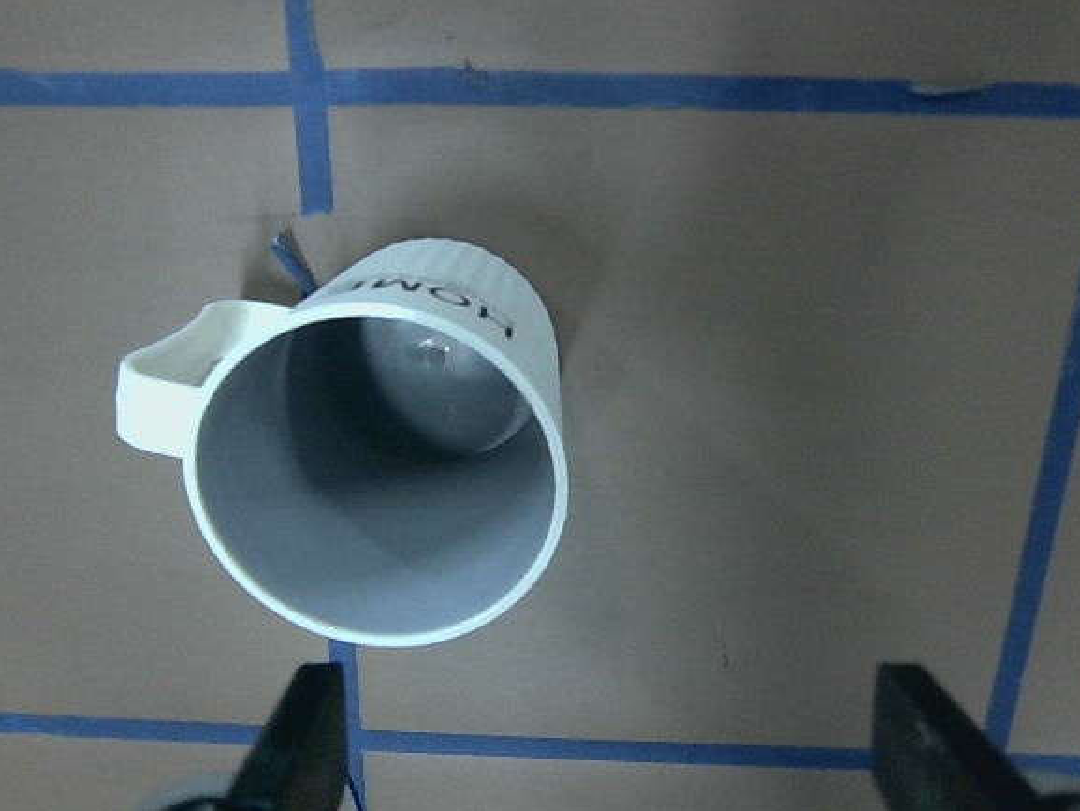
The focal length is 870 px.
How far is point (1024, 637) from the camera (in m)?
0.306
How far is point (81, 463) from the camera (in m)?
0.299
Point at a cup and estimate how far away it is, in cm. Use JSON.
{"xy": [384, 463], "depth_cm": 28.2}
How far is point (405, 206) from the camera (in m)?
0.267
